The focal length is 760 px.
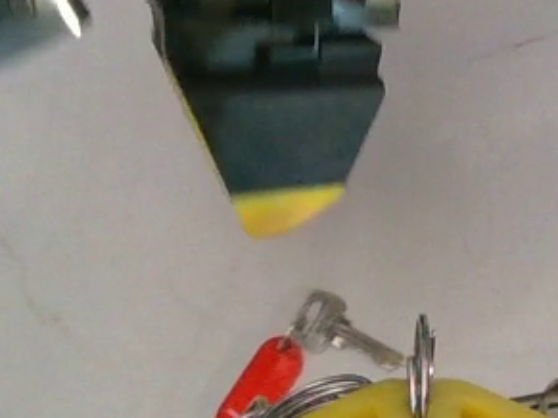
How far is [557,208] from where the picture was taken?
11.51 inches

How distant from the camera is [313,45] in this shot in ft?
0.706

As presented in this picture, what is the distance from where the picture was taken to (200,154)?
1.278 ft

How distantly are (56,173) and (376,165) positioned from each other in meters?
0.186

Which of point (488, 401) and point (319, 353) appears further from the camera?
point (319, 353)

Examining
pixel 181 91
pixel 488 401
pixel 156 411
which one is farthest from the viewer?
pixel 156 411

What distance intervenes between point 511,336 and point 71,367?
0.204 metres

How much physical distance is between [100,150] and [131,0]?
0.102 metres

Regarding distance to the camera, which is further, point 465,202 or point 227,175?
point 465,202

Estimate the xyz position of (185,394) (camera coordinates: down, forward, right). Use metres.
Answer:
(0.078, 0.339, -0.038)

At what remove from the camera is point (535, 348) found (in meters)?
0.276

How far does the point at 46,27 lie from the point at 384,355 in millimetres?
175

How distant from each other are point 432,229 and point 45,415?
194 mm

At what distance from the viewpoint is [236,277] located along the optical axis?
0.350 meters

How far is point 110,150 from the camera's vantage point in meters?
0.420

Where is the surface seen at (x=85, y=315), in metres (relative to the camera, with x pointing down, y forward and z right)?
(0.049, 0.381, -0.089)

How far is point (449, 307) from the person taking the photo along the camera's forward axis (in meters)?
0.298

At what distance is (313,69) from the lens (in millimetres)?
218

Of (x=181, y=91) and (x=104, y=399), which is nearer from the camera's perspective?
(x=181, y=91)

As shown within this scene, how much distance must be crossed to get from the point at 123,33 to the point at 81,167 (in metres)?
0.087

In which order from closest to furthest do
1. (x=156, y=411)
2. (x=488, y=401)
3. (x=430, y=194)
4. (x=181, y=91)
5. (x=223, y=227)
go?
(x=488, y=401)
(x=181, y=91)
(x=430, y=194)
(x=156, y=411)
(x=223, y=227)

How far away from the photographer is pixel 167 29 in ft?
0.694

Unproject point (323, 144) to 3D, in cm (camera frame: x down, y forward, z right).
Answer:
(-1.9, 22.8, 1.4)
